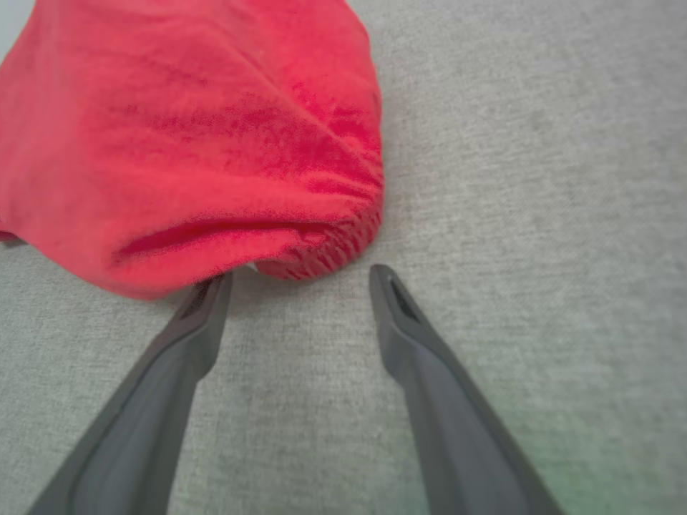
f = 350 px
Input: depth of pixel x=665, y=243
Give it in millimetres. Tell me briefly.
Output: Around 86 mm.
Input: Report the depth value at pixel x=542, y=25. Give it in millimetres. Answer in a sentence.
Output: I'd estimate 140 mm.
Input: So how far away from us is pixel x=280, y=124 in this picture? Give it in millimetres. Tell me briefly.
Output: Estimated at 92 mm.
Input: Distance of pixel x=647, y=23 from the lens? Give it in millimetres. Answer in a sentence.
Output: It's about 125 mm away.
Input: Estimate how far from the lens pixel x=568, y=143 is. Give it in millimetres. Tell me briefly.
Output: About 107 mm.
Input: Which of these two is further from the camera: pixel x=432, y=259, pixel x=562, y=65? Answer in a sentence.
Output: Pixel x=562, y=65 is the farther one.
Input: How far from pixel x=542, y=25 is pixel x=665, y=243? Give it in millimetres. Tell me briefly.
Output: Estimated: 102 mm.
